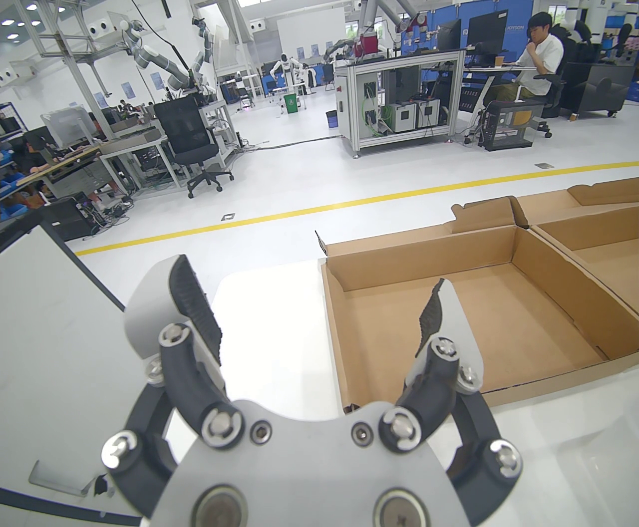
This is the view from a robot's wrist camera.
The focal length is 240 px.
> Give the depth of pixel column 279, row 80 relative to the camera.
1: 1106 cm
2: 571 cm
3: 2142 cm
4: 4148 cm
2: 571 cm
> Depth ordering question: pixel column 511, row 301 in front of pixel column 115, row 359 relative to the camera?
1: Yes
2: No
1: Yes
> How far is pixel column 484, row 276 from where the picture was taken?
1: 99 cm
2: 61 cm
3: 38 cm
3: 38 cm
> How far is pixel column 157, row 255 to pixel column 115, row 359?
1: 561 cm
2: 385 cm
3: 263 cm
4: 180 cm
4: 180 cm
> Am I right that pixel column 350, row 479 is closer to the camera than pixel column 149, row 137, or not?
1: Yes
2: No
1: Yes
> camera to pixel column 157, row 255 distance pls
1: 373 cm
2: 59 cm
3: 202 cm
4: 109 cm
3: 202 cm
